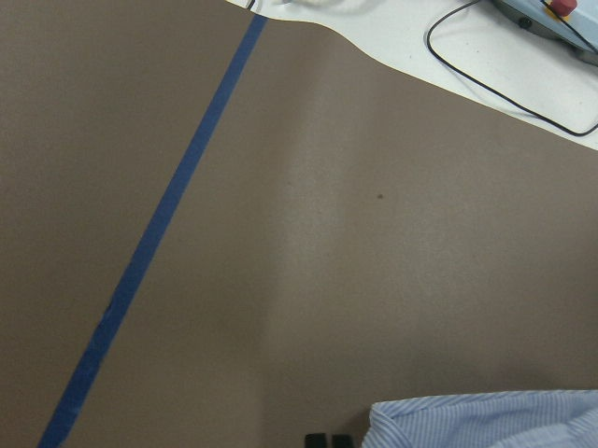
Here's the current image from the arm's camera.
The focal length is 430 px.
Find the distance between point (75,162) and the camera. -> approx. 24.4 centimeters
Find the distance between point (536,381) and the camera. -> approx. 25.4 centimeters
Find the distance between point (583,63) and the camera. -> approx. 57.2 centimeters
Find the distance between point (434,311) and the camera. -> approx. 25.7 centimeters
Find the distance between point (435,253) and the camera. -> approx. 27.4 centimeters
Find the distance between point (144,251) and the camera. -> approx. 23.3 centimeters
